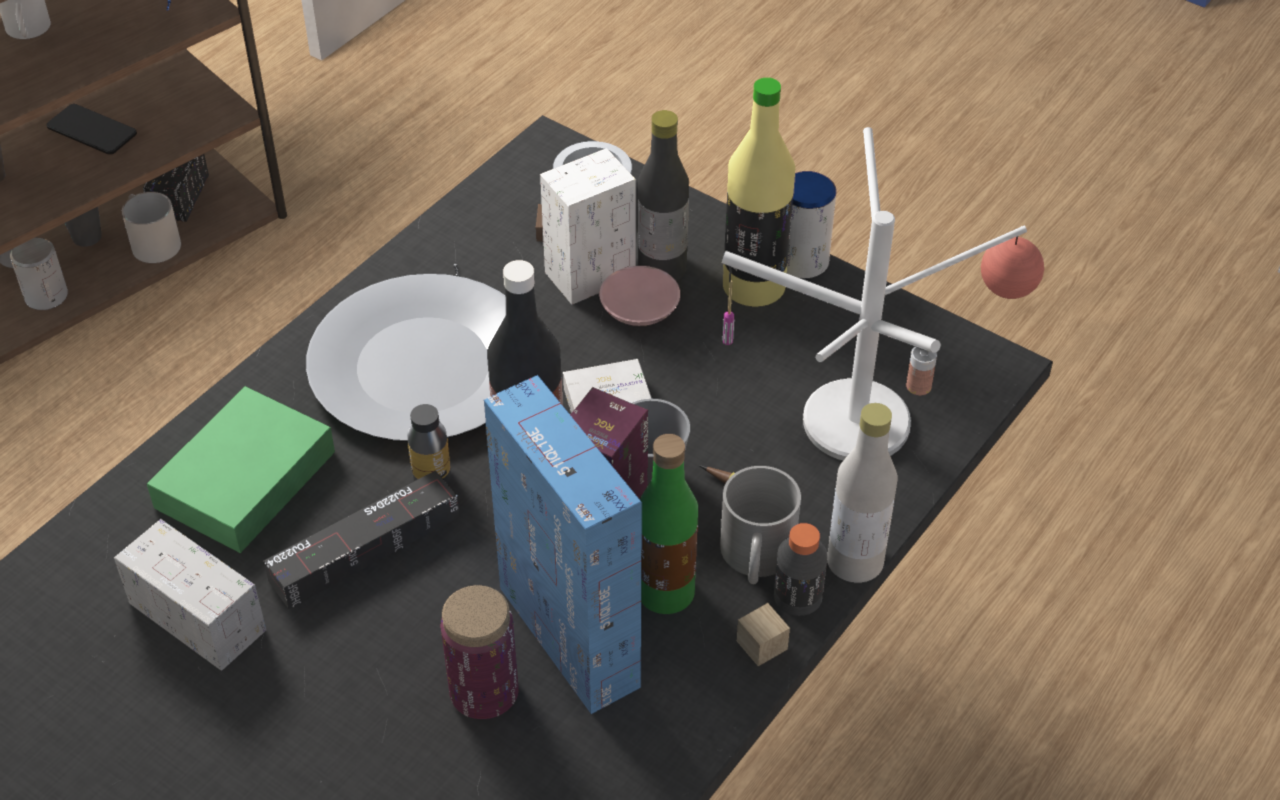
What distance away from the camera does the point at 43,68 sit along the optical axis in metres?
2.980

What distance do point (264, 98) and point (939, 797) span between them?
5.382 ft

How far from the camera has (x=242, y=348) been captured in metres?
3.189

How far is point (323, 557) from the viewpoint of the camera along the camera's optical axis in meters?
1.915

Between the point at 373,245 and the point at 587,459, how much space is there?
1.784 m

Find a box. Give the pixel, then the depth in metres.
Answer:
(588,223), 2.139 metres

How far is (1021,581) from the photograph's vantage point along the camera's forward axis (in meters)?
2.857

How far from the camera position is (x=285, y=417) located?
2.039m

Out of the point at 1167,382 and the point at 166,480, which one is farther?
the point at 1167,382

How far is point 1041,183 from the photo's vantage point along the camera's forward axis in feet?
11.432

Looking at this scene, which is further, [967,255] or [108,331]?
[108,331]

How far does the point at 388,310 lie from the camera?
86.53 inches

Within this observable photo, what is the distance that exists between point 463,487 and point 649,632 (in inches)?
11.02

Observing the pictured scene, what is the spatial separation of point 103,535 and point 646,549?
59.6 centimetres

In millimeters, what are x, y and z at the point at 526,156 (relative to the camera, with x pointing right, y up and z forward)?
(-147, 316, 2403)

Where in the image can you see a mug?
(757, 505)

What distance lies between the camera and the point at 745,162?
6.812 feet

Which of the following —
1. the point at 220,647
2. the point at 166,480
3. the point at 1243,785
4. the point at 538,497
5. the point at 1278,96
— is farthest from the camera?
the point at 1278,96

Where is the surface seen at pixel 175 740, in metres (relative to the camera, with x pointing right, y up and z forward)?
(-0.454, -0.333, 1.810)
